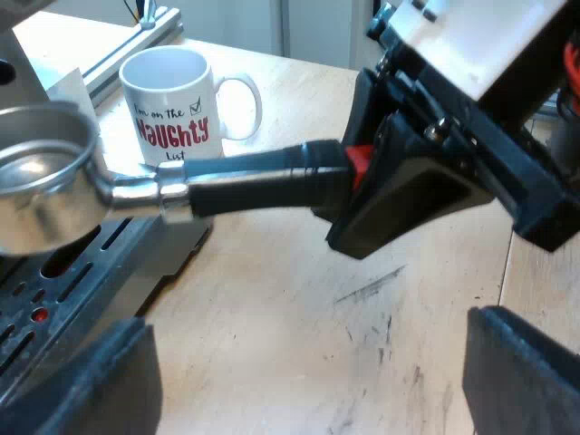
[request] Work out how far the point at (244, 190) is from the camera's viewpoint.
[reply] Seen from the camera, the point at (244, 190) lies at a depth of 23.1 centimeters.
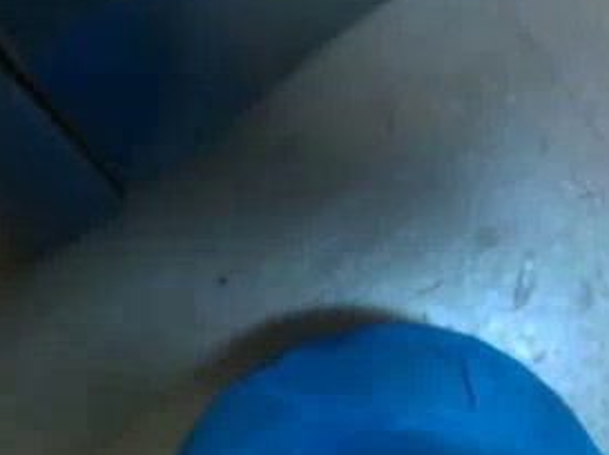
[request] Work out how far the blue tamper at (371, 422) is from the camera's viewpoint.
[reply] Seen from the camera, the blue tamper at (371, 422) lies at a depth of 12.8 centimeters.
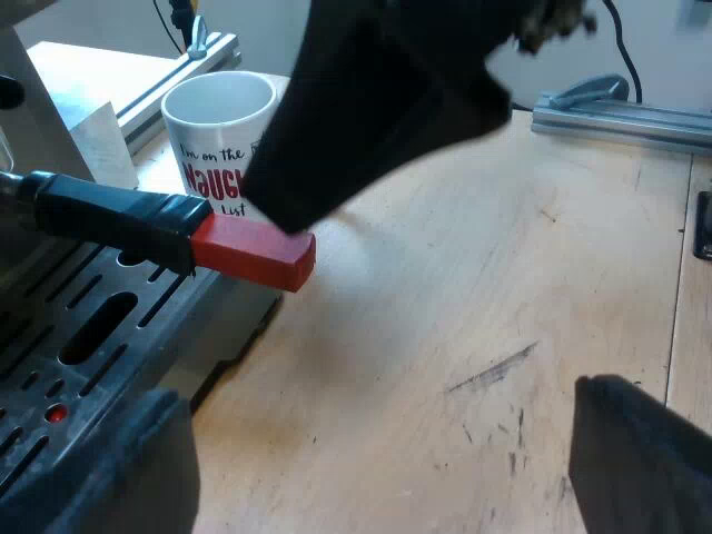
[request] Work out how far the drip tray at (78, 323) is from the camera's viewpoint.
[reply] Seen from the camera, the drip tray at (78, 323) lies at a depth of 37.2 centimeters.
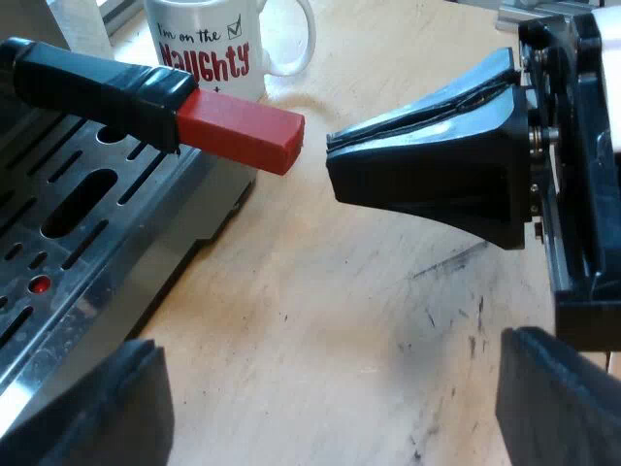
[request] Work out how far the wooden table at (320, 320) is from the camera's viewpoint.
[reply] Seen from the camera, the wooden table at (320, 320) lies at a depth of 34.5 centimeters.
